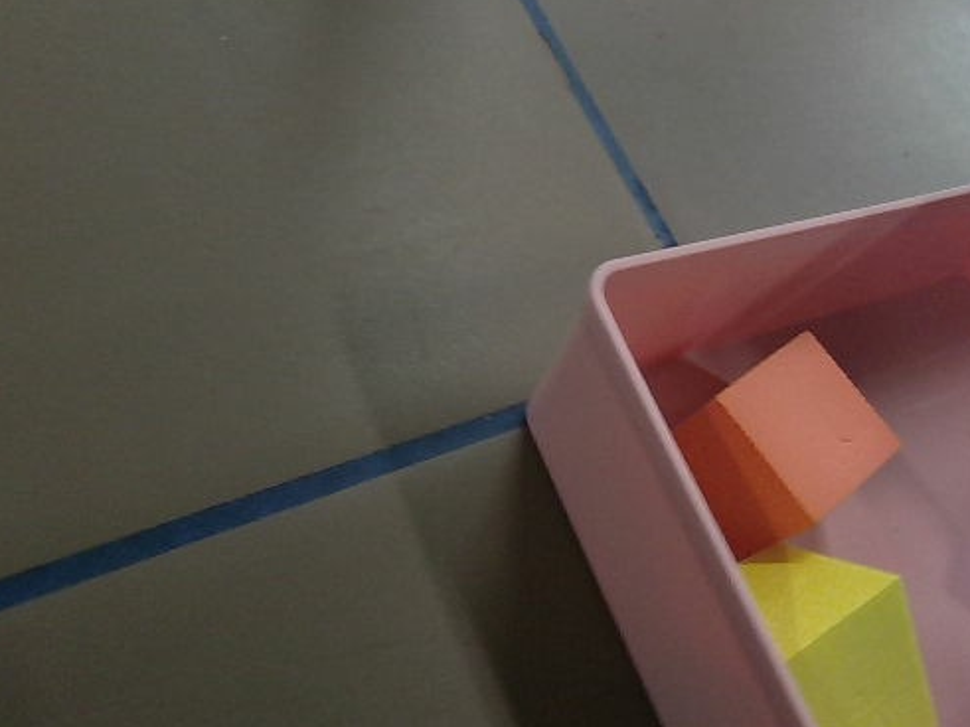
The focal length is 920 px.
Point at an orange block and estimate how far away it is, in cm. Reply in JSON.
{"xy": [791, 439], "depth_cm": 35.9}
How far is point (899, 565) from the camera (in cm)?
42.4
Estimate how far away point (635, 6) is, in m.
0.532
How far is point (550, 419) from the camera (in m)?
0.365
